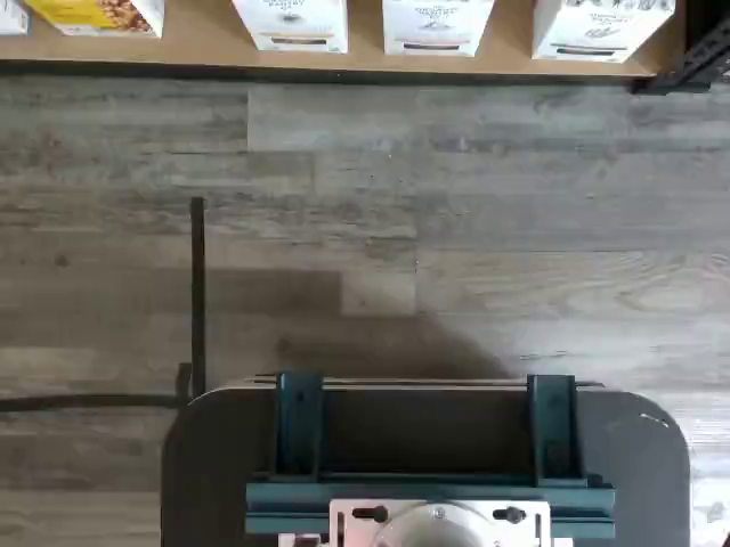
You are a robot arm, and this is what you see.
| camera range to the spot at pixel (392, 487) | 56.9 centimeters |
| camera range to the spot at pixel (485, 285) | 98.6 centimeters |
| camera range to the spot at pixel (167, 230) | 100.2 centimeters |
